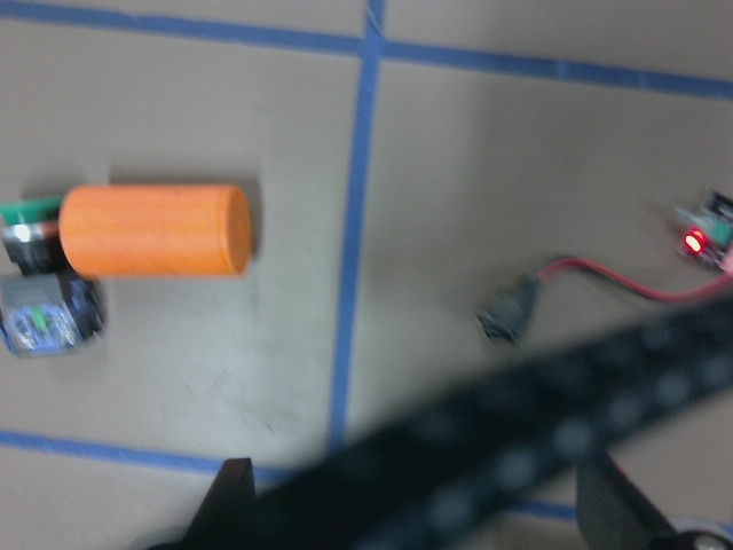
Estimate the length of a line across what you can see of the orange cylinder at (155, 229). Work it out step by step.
Real size ~ 4.5 cm
Endpoints: (155, 185), (156, 274)
Apparent size = sqrt((156 - 155)**2 + (274 - 185)**2) = 89 px
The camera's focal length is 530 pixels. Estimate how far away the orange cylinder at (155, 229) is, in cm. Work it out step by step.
Depth = focal length * real size / apparent size = 530 * 4.5 / 89 = 26.8 cm
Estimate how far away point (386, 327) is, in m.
0.297
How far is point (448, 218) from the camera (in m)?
0.287
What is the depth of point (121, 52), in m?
0.280
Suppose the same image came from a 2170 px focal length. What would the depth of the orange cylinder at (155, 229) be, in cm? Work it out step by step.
Depth = focal length * real size / apparent size = 2170 * 4.5 / 89 = 109.7 cm
